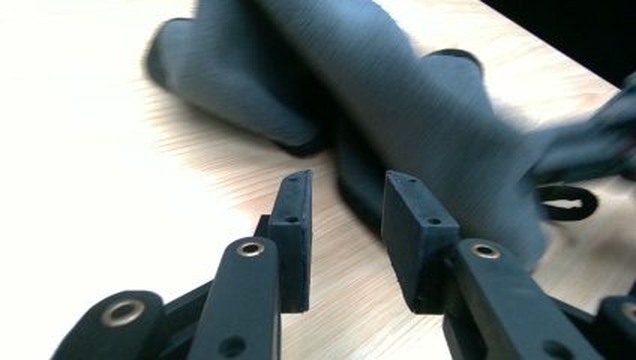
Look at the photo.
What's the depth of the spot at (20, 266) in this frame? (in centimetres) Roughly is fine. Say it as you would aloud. Twelve centimetres
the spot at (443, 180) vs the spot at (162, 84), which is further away The spot at (162, 84)
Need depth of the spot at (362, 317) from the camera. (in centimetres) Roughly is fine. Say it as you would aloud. Fifteen centimetres
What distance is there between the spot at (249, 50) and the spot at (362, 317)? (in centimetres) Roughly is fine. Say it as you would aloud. Fourteen centimetres
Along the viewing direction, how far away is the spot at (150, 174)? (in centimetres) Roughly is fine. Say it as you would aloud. Sixteen centimetres
